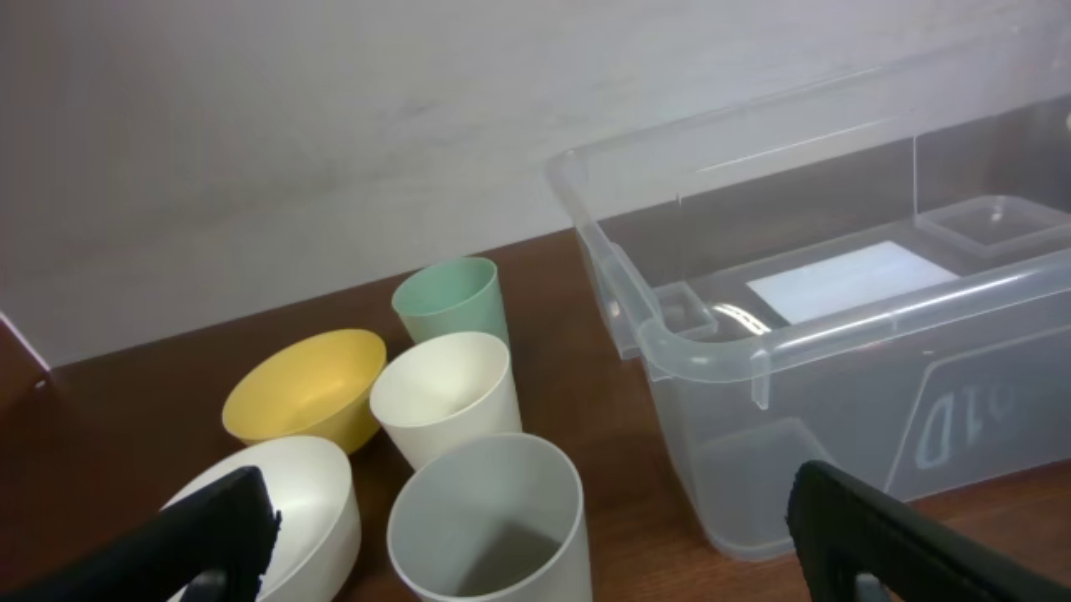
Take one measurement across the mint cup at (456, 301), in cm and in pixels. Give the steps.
True size ≈ 7.7 cm
Opposite edges: (392, 301), (501, 301)
Size in the image = 501 − 392 = 109 px
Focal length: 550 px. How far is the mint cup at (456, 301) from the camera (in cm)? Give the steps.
Distance from the camera = focal length × true size / size in the image = 550 × 7.7 / 109 = 38.9 cm
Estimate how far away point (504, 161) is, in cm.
58.1
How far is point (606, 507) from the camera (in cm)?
29.5
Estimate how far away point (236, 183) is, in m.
0.56
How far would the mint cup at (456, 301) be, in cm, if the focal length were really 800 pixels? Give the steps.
Distance from the camera = focal length × true size / size in the image = 800 × 7.7 / 109 = 56.5 cm
